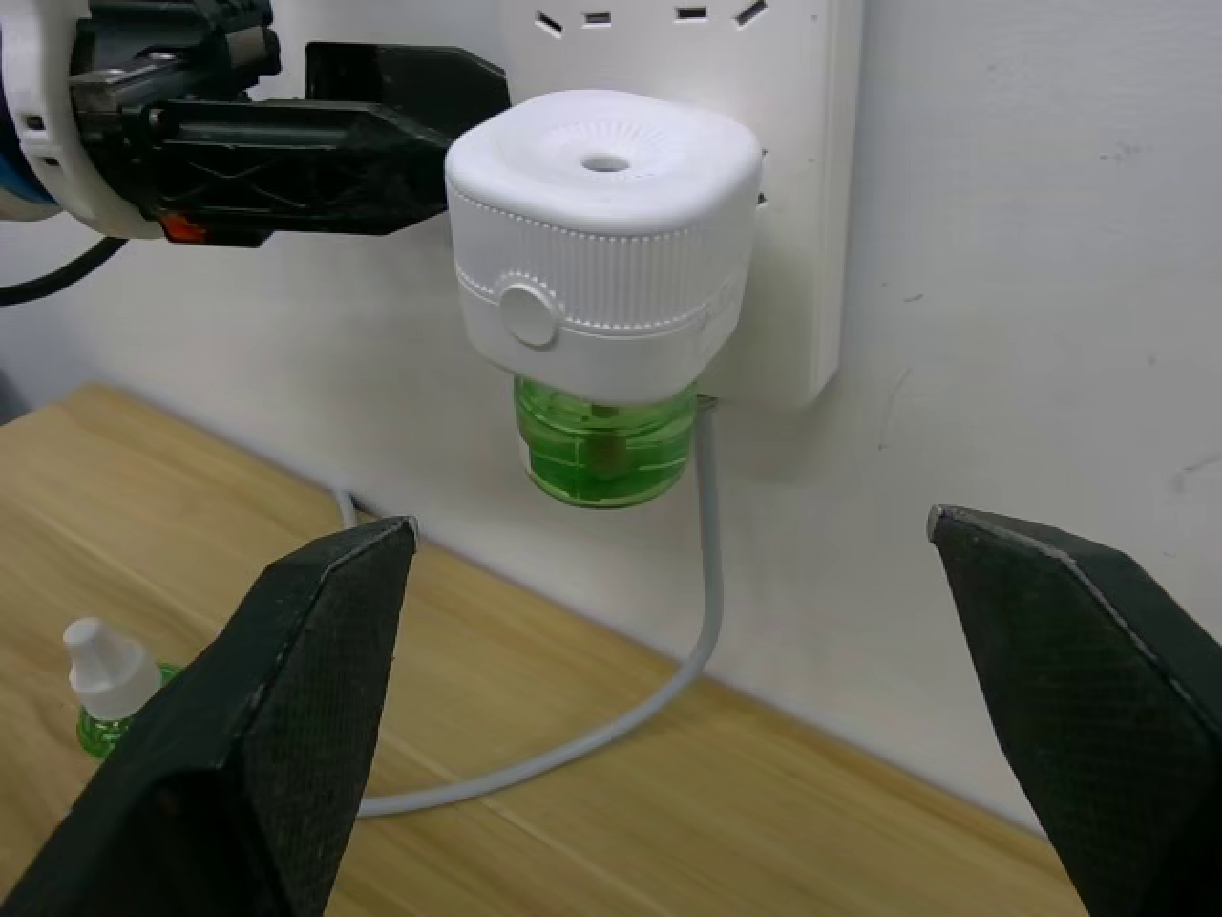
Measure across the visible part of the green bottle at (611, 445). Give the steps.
True span ≈ 4.1 cm
Edges: (523, 442), (689, 448)
Span in pixels = √((689 − 523)² + (448 − 442)²) = 166 px
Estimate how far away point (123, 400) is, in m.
0.496
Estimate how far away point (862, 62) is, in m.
0.160
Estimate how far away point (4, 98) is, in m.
0.163
